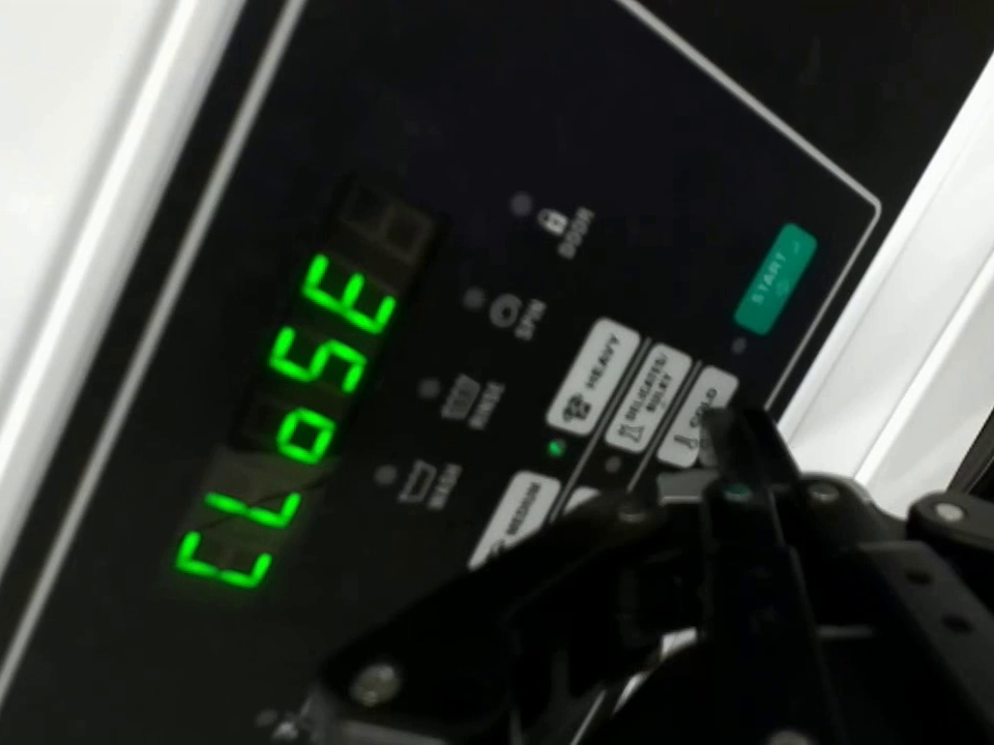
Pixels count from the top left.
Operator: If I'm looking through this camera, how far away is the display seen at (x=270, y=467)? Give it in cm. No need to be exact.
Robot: Looks like 12 centimeters.
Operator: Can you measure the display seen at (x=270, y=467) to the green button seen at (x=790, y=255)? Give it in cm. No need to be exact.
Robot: The distance is about 11 centimeters.
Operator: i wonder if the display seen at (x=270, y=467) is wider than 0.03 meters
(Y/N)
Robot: N
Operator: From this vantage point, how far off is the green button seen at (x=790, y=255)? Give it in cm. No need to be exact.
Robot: Estimated at 16 centimeters.
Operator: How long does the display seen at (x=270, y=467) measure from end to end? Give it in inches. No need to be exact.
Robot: Roughly 3 inches at its longest.
